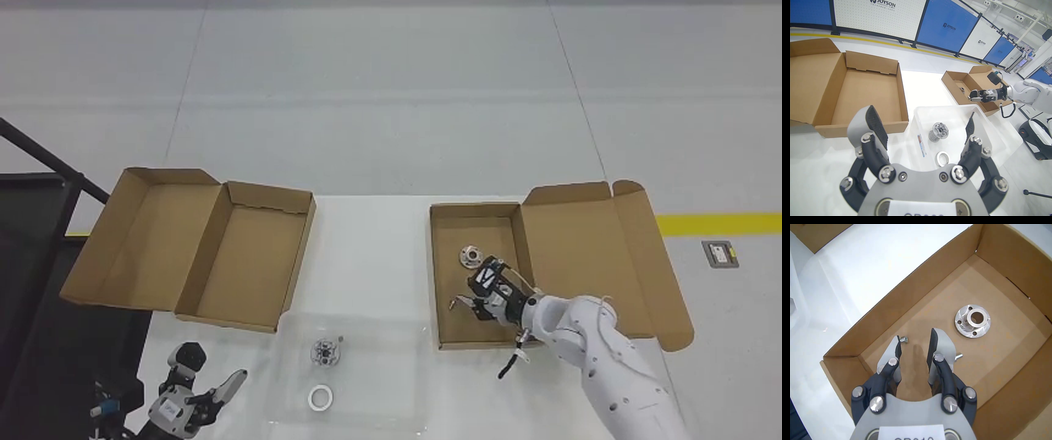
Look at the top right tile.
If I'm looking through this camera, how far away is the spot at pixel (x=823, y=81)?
27.5 cm
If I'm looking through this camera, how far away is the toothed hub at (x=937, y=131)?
32.7 cm
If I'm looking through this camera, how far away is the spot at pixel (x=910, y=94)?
46.0 cm
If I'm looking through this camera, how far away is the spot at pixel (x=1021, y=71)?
370.2 cm
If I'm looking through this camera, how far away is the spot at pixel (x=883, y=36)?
177.4 cm
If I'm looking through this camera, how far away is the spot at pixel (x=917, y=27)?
177.9 cm
